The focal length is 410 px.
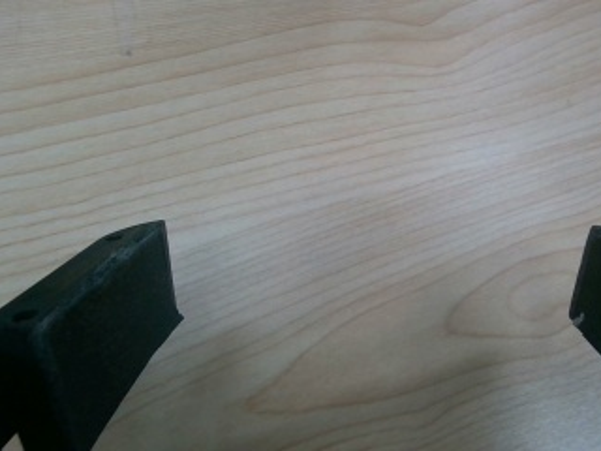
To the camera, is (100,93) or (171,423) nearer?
(171,423)

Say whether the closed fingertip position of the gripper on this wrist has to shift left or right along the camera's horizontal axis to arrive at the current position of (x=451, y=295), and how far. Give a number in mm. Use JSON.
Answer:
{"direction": "right", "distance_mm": 26}

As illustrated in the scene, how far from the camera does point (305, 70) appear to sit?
0.533 ft

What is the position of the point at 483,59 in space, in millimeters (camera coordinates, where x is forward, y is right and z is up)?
(162, 76, 69)

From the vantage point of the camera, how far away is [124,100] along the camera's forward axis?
159mm

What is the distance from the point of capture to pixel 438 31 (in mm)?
170

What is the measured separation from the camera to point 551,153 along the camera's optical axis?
5.51 inches

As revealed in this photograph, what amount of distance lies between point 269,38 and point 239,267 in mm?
101

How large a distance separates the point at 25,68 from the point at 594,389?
8.78 inches

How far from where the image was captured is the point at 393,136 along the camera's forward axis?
0.481ft

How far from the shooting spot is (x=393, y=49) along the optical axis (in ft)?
0.545

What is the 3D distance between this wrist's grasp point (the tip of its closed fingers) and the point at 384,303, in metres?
0.018

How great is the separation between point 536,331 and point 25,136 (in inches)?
7.13

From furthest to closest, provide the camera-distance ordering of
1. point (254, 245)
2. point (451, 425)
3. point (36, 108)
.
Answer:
point (36, 108), point (254, 245), point (451, 425)

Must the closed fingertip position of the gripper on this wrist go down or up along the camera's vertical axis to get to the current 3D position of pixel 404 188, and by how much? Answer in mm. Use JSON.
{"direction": "up", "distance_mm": 20}

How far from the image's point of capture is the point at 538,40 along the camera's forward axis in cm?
16.5

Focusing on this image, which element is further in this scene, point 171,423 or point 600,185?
point 600,185

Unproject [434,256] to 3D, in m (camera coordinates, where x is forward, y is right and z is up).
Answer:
(0.125, 0.042, -0.010)

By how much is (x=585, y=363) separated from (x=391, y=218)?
6.8cm

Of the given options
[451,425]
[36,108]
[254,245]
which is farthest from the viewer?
[36,108]

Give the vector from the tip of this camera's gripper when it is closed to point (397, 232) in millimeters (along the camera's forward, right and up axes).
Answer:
(17, 12, 5)

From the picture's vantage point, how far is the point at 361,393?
0.357 ft

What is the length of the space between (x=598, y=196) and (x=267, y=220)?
113 millimetres

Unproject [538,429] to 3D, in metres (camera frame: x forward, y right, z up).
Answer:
(0.099, 0.061, -0.053)

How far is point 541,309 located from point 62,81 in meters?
0.187

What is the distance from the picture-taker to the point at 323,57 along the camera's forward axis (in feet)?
0.543

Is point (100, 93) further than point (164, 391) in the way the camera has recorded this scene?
Yes
